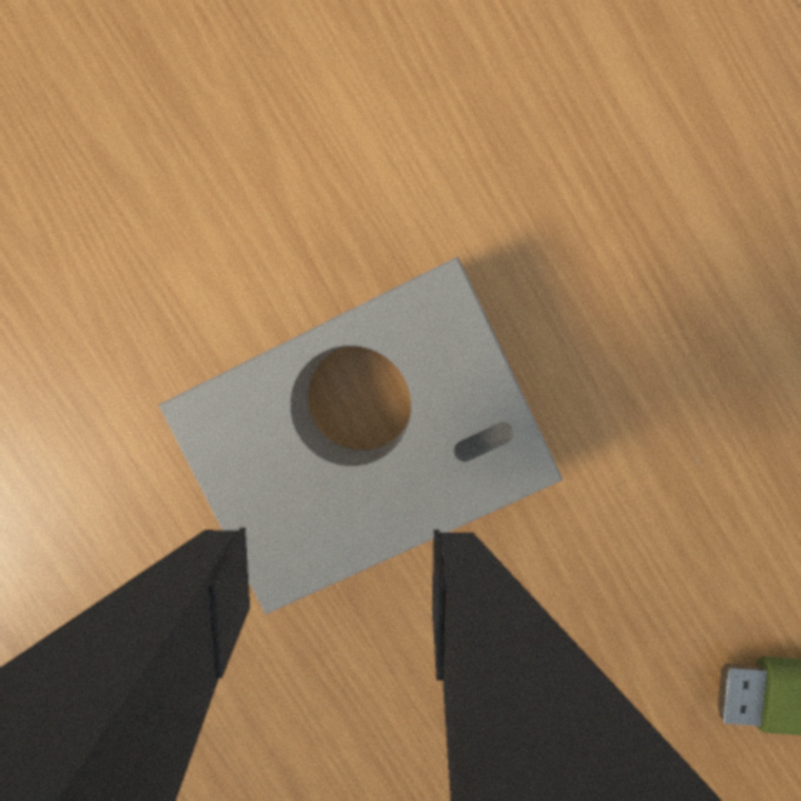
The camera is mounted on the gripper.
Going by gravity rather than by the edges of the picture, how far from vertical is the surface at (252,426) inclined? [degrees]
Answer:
Approx. 90 degrees
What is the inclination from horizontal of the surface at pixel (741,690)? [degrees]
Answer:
Approx. 0 degrees
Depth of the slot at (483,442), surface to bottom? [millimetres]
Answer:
Approx. 7 mm
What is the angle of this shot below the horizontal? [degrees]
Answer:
Approx. 83 degrees
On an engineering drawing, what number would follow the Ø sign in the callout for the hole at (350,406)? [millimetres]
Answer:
Approx. 27 mm
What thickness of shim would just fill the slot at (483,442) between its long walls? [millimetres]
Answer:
Approx. 5 mm
